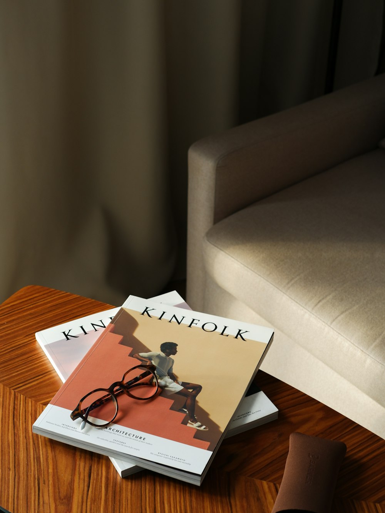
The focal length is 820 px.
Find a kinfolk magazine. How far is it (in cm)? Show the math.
Position in the image: (172, 409)
Edges: (39, 433), (271, 335)
Span in the image = sqrt((271 - 39)**2 + (433 - 335)**2) = 252 px
Physical span ~ 35.5 cm
Distance = focal length * physical span / span in the image = 820 * 35.5 / 252 = 115.5 cm
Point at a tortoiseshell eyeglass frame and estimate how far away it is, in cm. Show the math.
Position in the image: (116, 393)
Edges: (72, 419), (154, 373)
Span in the image = sqrt((154 - 72)**2 + (419 - 373)**2) = 94 px
Physical span ~ 13.0 cm
Distance = focal length * physical span / span in the image = 820 * 13.0 / 94 = 113.4 cm
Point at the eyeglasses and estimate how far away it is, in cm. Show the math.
Position in the image: (110, 395)
Edges: (72, 419), (154, 373)
Span in the image = sqrt((154 - 72)**2 + (419 - 373)**2) = 94 px
Physical span ~ 13.0 cm
Distance = focal length * physical span / span in the image = 820 * 13.0 / 94 = 113.4 cm
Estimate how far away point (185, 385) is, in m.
1.159
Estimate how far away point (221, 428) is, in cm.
110.1
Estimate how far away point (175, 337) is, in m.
1.234
